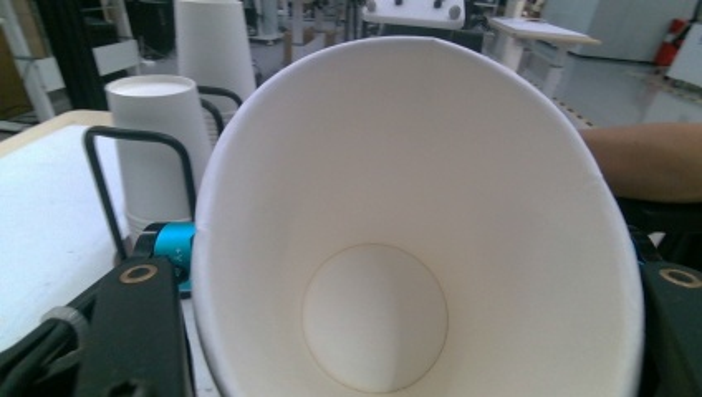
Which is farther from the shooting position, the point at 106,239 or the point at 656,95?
the point at 656,95

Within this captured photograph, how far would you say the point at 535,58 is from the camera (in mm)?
3298

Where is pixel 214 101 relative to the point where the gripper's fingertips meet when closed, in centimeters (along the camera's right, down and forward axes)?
(-12.8, -9.2, 19.7)

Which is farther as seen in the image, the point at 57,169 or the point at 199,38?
the point at 57,169

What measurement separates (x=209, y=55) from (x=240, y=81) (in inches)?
1.31

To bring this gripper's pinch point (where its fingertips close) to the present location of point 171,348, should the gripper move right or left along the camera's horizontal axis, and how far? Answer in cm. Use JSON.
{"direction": "left", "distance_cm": 3.6}

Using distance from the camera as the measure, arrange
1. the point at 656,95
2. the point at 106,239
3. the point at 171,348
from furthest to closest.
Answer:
1. the point at 656,95
2. the point at 106,239
3. the point at 171,348

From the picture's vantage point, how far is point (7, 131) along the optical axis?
68.19 inches

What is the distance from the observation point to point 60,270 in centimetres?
29.0

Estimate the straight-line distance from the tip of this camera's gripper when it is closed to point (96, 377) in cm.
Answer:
8.0

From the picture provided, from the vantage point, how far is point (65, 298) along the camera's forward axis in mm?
266

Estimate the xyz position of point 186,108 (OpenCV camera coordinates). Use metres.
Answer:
(-0.110, -0.060, 0.240)

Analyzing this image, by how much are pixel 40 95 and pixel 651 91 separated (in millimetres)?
4843

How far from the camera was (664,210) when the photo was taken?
1.115ft

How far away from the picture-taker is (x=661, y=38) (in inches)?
161.04

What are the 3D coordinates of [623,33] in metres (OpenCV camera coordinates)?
(3.175, -1.925, 4.159)

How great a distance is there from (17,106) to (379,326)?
257.4 centimetres

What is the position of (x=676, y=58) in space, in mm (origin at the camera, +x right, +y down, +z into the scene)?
(3374, -1454, 3710)

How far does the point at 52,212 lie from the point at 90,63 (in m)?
1.098

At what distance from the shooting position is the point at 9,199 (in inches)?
14.34

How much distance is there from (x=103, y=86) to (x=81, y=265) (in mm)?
1220

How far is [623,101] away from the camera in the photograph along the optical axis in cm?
309.7

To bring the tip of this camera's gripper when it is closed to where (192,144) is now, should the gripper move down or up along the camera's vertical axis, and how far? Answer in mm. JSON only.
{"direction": "up", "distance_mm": 45}

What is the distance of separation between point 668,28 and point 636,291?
5.635 metres

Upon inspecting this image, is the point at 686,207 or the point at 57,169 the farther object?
the point at 57,169

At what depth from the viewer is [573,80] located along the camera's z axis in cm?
365.1

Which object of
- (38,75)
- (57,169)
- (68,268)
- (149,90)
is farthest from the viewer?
(38,75)
